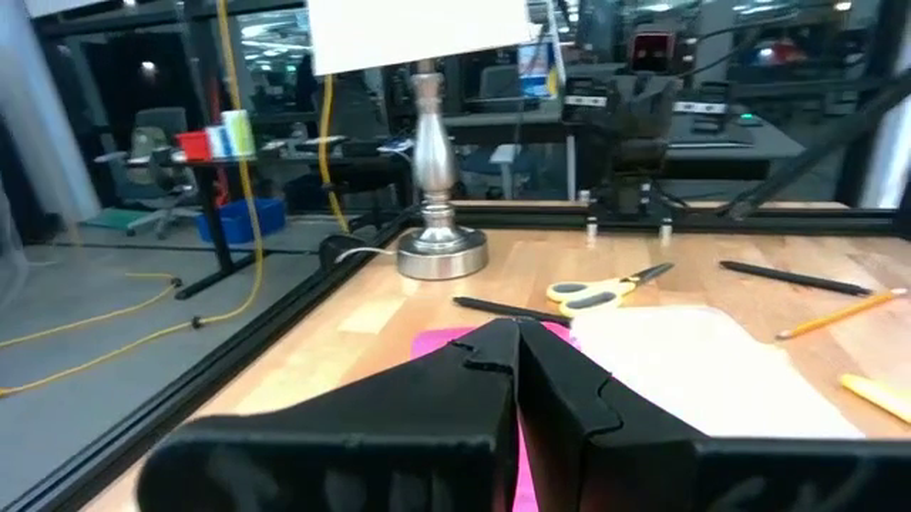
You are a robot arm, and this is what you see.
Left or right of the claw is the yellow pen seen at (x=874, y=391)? Right, as far as I can tell.
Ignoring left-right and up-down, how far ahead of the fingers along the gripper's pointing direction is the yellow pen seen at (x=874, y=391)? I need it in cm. 19.1 cm from the fingertips.
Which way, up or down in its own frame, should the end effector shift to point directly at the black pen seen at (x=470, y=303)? In the gripper's frame, pointing straight at the black pen seen at (x=470, y=303) requires the gripper to move down.
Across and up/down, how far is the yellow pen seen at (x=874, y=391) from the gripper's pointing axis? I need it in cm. It's 29.8 cm right and 15.2 cm down in the gripper's frame.
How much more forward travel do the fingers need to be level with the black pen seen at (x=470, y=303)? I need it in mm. Around 380 mm to go.
